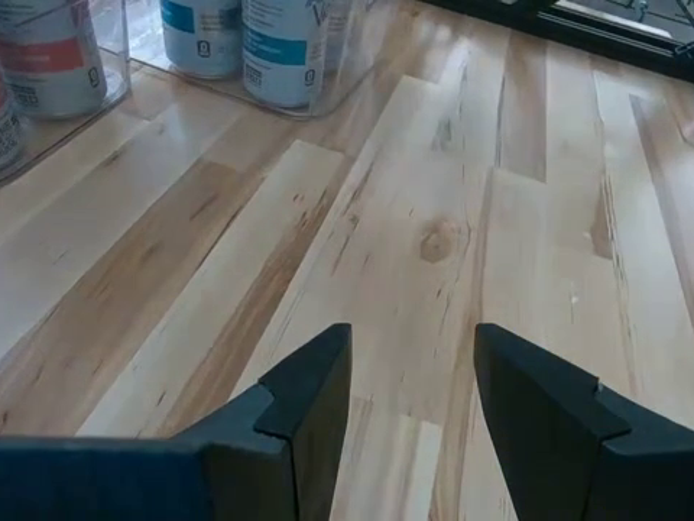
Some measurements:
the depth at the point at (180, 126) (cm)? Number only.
31.5
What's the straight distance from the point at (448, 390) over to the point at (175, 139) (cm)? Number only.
22.6
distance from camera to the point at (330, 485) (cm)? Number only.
8.2
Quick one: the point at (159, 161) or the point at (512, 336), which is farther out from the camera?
point at (159, 161)
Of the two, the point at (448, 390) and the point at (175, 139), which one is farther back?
point at (175, 139)
